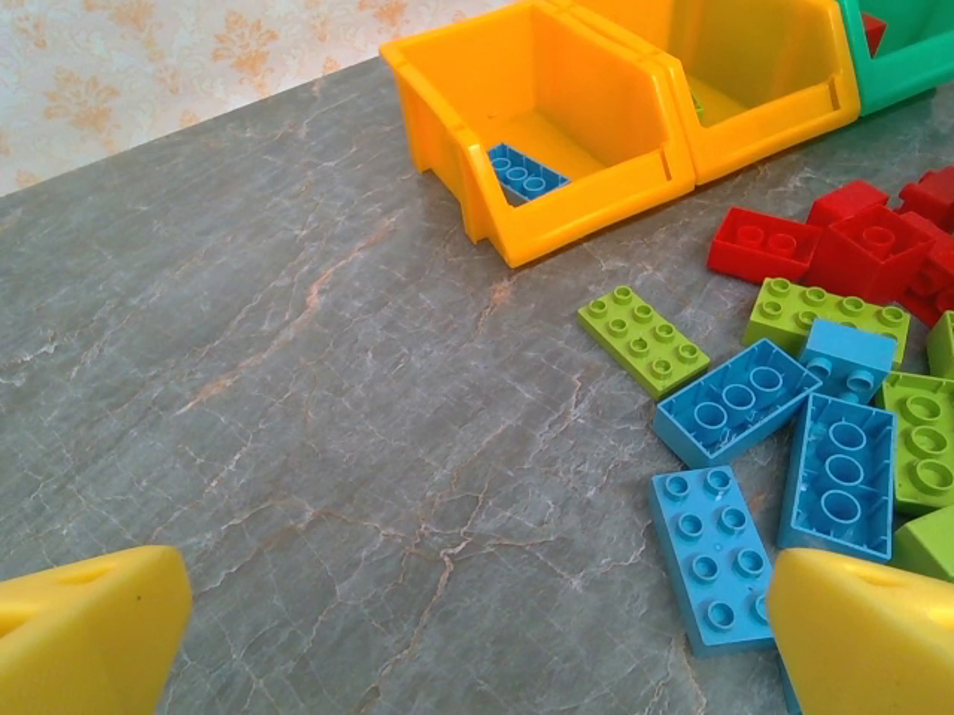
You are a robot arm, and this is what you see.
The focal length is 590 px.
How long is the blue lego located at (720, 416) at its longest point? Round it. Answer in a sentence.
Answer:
The longest measurement of the blue lego located at (720, 416) is around 7 centimetres.
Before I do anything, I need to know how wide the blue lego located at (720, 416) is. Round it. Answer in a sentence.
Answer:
The width across the blue lego located at (720, 416) works out to 4 centimetres.
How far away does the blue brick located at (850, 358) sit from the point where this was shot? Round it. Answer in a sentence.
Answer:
Looking through the camera, the blue brick located at (850, 358) is about 24 centimetres away.
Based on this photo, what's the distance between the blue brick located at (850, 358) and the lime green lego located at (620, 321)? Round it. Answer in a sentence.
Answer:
The vector from the blue brick located at (850, 358) to the lime green lego located at (620, 321) has a length of 10 centimetres.
